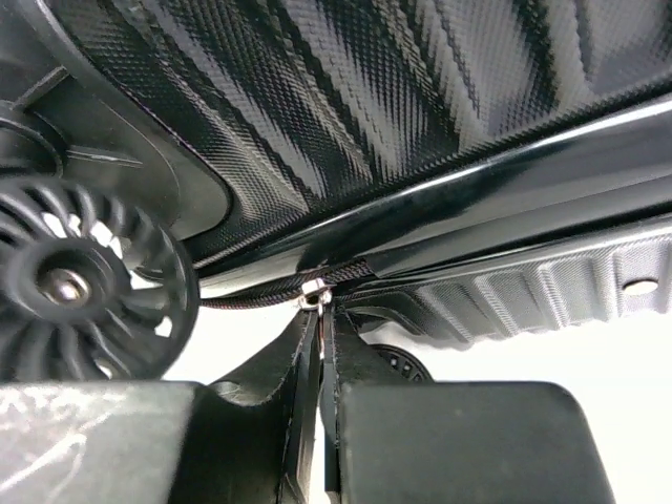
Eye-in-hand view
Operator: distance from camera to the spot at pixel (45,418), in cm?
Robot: about 3.2cm
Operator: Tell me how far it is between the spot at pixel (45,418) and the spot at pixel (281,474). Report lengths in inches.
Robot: about 1.5in
